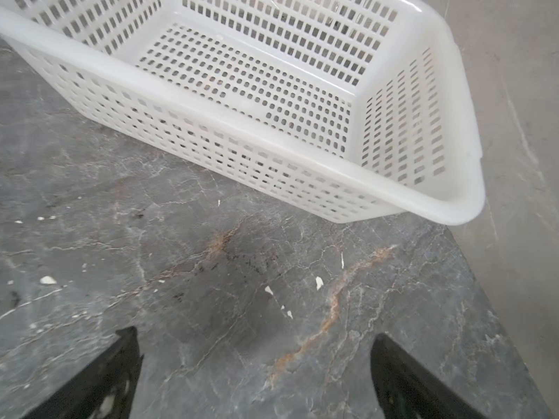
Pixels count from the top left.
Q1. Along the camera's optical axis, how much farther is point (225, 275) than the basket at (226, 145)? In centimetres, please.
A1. 3.4

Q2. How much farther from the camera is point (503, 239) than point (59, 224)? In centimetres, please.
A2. 12.7

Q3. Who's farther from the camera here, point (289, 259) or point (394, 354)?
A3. point (289, 259)

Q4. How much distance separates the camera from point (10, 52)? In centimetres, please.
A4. 20.4

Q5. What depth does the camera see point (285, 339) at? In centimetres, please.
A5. 18.4

